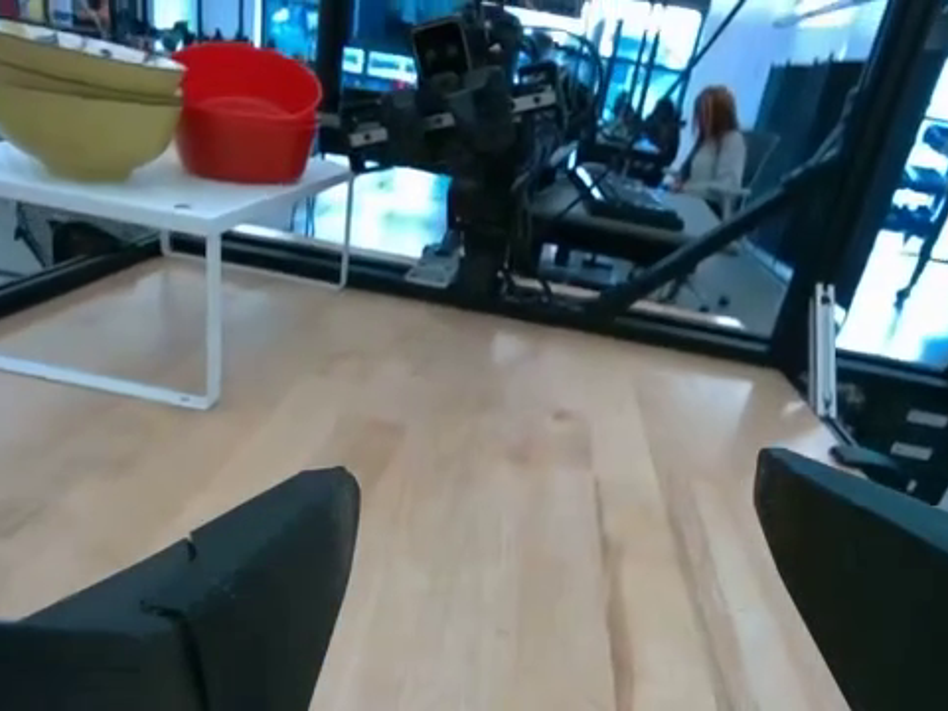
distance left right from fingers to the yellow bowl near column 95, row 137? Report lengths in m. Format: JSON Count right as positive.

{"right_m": -0.253}

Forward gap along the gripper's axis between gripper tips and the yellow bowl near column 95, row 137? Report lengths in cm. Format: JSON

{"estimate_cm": 31.1}

